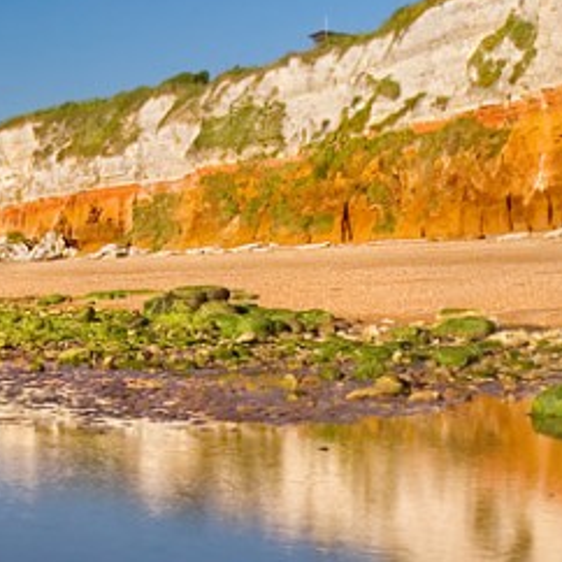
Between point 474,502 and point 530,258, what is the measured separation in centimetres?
2277

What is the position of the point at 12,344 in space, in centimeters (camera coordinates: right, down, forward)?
(-510, 121, 2340)

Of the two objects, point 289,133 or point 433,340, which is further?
point 289,133

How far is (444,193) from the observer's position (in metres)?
47.8

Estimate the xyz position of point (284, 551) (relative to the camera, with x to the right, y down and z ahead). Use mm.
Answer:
(22, 1790, 8179)

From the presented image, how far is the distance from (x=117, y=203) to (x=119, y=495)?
63.6m

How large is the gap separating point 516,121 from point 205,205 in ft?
70.2

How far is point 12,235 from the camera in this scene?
79.3m

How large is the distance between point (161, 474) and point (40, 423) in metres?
3.59

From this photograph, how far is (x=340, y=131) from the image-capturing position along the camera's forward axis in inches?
2226

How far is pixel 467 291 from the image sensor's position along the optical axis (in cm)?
2579

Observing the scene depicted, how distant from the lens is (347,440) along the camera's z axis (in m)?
12.4

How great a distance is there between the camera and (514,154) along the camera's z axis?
151 feet

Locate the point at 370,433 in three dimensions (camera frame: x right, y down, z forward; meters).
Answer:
(0.92, 1.57, 12.75)

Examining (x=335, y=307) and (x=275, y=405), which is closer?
(x=275, y=405)

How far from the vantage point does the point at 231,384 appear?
1679 centimetres

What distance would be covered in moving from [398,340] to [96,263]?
37565 millimetres

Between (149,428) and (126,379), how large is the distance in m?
4.43

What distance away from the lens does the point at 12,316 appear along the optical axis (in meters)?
29.2

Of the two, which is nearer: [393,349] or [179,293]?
[393,349]

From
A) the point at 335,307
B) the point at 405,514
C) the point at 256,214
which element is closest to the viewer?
the point at 405,514

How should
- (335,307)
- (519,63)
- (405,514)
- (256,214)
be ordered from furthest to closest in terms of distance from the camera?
(256,214)
(519,63)
(335,307)
(405,514)

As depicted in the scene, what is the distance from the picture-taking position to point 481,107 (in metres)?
48.6
